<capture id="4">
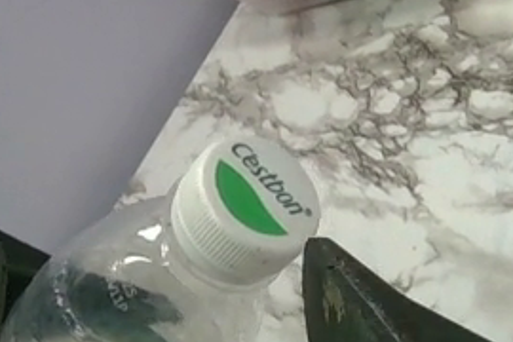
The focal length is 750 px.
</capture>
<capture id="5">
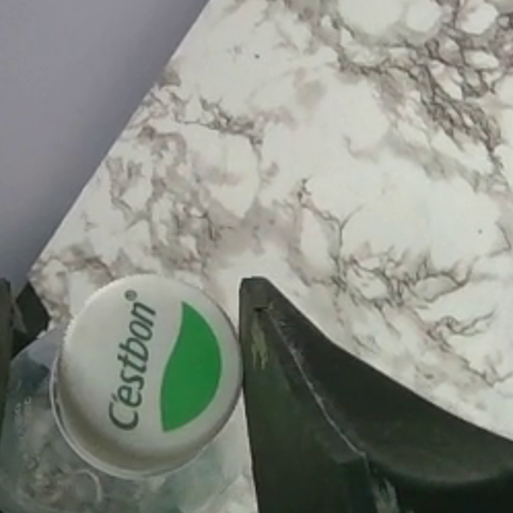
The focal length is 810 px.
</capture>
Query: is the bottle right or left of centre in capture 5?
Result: left
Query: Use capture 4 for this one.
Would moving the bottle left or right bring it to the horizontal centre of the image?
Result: right
